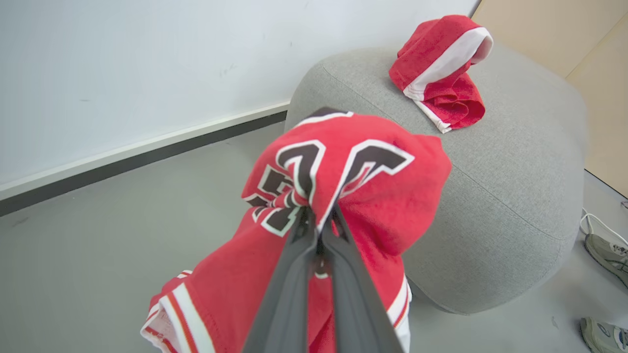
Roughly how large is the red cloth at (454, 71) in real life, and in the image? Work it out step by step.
Actual span ≈ 15.5 cm
Edge pixels: (415, 31), (480, 97)
Span in pixels = √((480 - 415)² + (97 - 31)²) = 93 px
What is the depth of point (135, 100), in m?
0.484
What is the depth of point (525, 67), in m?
0.649
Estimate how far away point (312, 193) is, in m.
0.092
